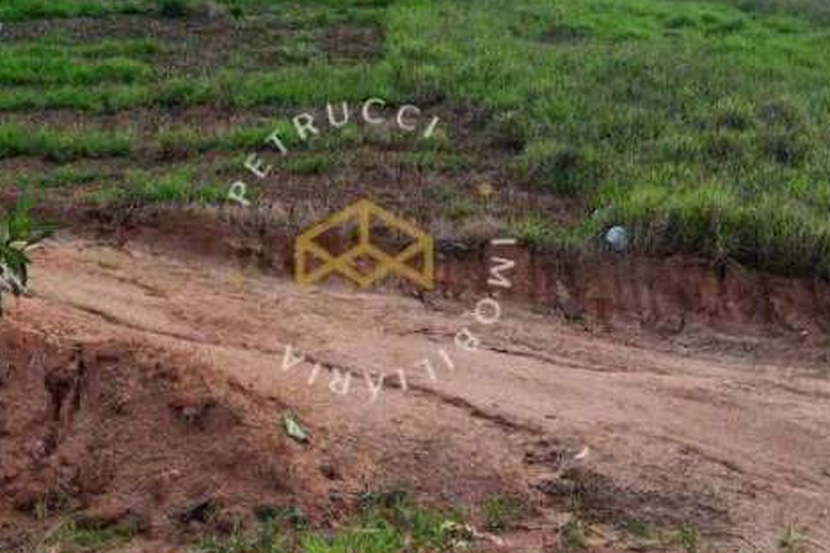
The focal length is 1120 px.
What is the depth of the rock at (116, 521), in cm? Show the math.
Edge pixels: (76, 516), (149, 520)
True span ≈ 26.7 cm
Span in the image = √((149 - 76)² + (520 - 516)²) = 73 px
Distance = focal length · true span / span in the image = 1120 · 26.7 / 73 = 409.6 cm
